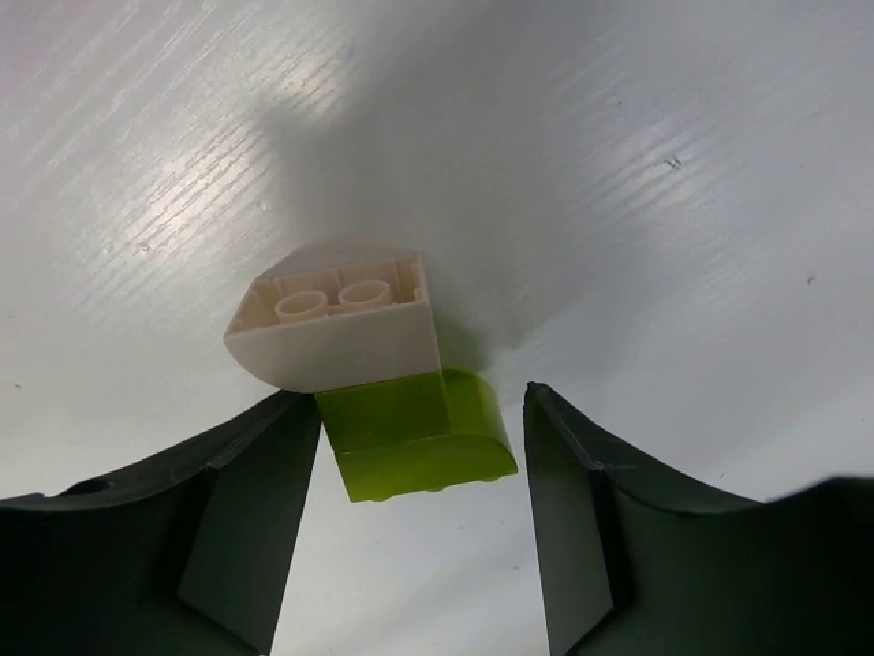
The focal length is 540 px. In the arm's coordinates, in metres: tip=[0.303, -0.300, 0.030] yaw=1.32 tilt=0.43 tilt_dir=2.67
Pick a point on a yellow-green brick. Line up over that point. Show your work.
Yellow-green brick: at (417, 435)
Where the gripper would land: (415, 393)
Gap right in the image ≈ -0.001 m
Gap up in the image ≈ -0.001 m
Image right, in the arm's axes = (cos(yaw), sin(yaw)) = (cos(1.32), sin(1.32)) = (0.248, 0.969)
Image up, in the arm's axes = (-sin(yaw), cos(yaw)) = (-0.969, 0.248)
Move = gap right * image right + gap up * image up = -0.001 * (0.248, 0.969) + (-0.001) * (-0.969, 0.248) = (0.001, -0.001) m
New position = tip + move = (0.303, -0.300) + (0.001, -0.001) = (0.304, -0.301) m
Length of the move = sqrt(0.001^2 + (-0.001)^2) = 0.001 m
Lined up before the move (within 0.02 m)? 0.001 < 0.02, so yes
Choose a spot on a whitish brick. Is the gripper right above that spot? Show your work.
Whitish brick: at (343, 330)
Where the gripper would land: (415, 393)
Gap right in the image ≈ -0.016 m
Gap up in the image ≈ 0.030 m
Image right, in the arm's axes = (cos(yaw), sin(yaw)) = (cos(1.32), sin(1.32)) = (0.248, 0.969)
Image up, in the arm's axes = (-sin(yaw), cos(yaw)) = (-0.969, 0.248)
Move = gap right * image right + gap up * image up = -0.016 * (0.248, 0.969) + 0.030 * (-0.969, 0.248) = (-0.033, -0.008) m
New position = tip + move = (0.303, -0.300) + (-0.033, -0.008) = (0.270, -0.308) m
Length of the move = sqrt((-0.033)^2 + (-0.008)^2) = 0.034 m
Lined up (within 0.02 m)? 0.034 >= 0.02, so no
